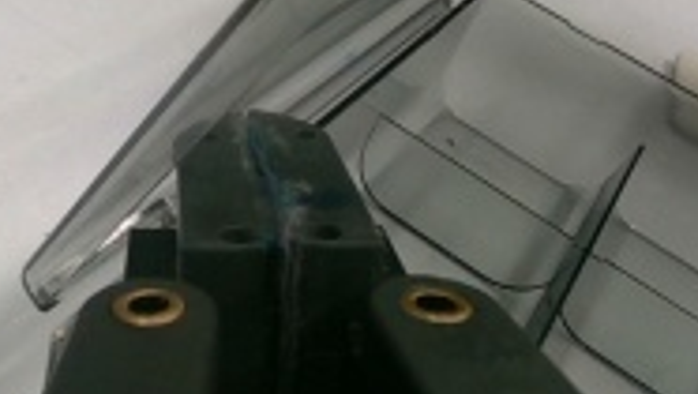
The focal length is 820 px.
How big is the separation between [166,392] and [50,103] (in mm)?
161

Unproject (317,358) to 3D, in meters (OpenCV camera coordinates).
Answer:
(-0.004, 0.017, 0.085)

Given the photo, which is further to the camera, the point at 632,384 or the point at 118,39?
the point at 118,39

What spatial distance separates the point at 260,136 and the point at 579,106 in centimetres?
16.5

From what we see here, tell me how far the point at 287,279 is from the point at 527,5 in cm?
17.5

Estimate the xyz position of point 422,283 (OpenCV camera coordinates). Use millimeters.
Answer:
(7, 9, 84)

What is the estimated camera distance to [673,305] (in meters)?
0.241

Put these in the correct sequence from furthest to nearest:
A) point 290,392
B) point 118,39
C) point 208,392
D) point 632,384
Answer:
point 118,39 → point 632,384 → point 290,392 → point 208,392

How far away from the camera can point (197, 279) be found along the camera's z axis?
84 millimetres

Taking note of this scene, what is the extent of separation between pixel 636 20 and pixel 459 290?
1.071ft

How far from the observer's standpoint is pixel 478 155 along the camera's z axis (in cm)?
26.3

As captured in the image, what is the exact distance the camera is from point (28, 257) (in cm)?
17.0

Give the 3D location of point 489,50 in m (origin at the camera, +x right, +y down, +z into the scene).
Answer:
(0.039, -0.042, 0.251)

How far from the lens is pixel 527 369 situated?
0.236 ft

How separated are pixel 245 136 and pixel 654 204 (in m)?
0.195

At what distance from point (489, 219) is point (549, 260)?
0.020 metres

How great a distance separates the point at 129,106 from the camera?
0.716 feet

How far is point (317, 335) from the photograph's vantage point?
85 millimetres

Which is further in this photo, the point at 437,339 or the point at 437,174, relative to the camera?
the point at 437,174

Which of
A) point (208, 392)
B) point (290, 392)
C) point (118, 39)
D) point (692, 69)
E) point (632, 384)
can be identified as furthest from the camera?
point (692, 69)

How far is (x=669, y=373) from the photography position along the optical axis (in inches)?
8.76

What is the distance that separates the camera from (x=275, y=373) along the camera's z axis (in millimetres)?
86

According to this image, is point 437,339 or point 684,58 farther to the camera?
point 684,58
